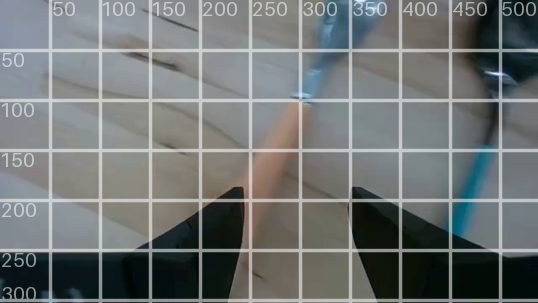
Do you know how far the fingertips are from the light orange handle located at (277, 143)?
The light orange handle located at (277, 143) lies roughly 34 mm from the fingertips.
